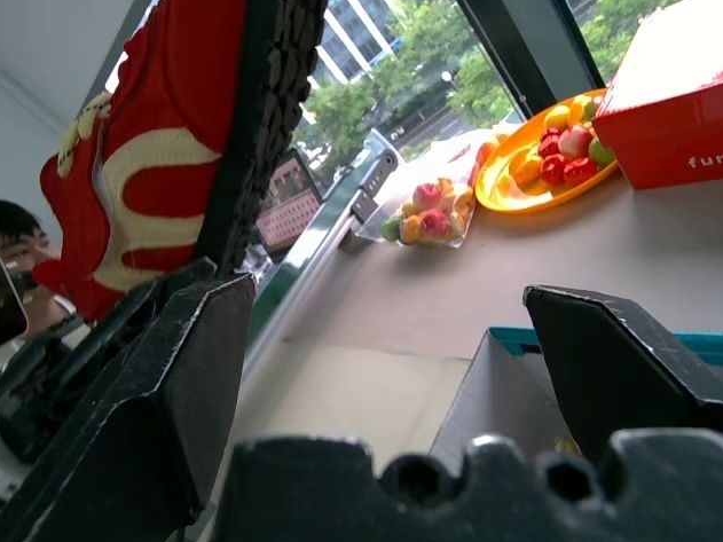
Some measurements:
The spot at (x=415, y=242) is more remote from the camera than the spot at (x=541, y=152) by 8.3 centimetres.
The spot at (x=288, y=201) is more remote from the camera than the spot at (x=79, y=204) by 90.7 centimetres.
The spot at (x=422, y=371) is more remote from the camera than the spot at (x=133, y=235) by 28.1 centimetres.
